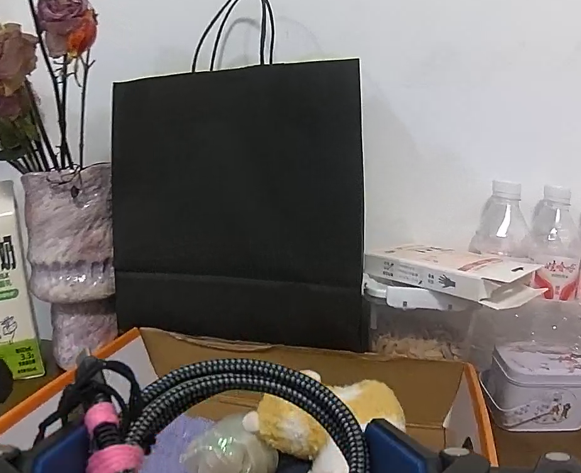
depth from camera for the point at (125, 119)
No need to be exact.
Maybe 17in.
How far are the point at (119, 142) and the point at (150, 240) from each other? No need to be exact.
They're about 4in apart.
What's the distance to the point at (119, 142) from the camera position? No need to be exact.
It's roughly 17in from the lens.
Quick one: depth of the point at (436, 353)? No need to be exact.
About 17in from the camera.
